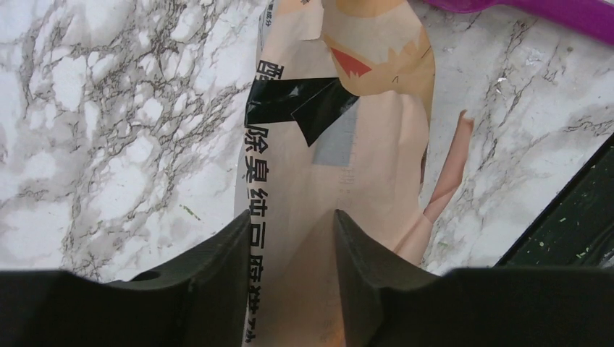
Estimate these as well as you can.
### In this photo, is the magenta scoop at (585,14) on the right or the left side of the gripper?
right

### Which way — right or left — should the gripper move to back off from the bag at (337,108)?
left

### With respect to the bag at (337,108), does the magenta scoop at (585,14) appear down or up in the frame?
up

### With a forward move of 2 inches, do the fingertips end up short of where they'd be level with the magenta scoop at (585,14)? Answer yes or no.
yes

